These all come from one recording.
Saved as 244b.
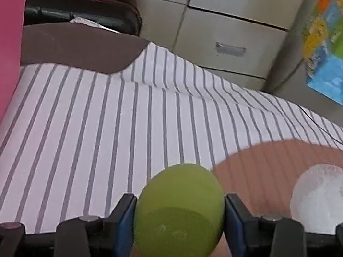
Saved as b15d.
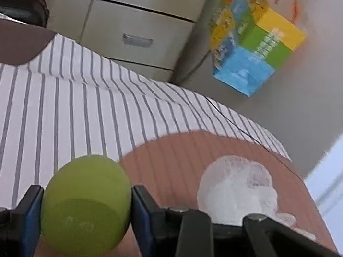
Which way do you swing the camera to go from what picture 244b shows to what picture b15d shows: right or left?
right
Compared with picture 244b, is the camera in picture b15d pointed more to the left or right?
right
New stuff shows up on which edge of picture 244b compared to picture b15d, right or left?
left
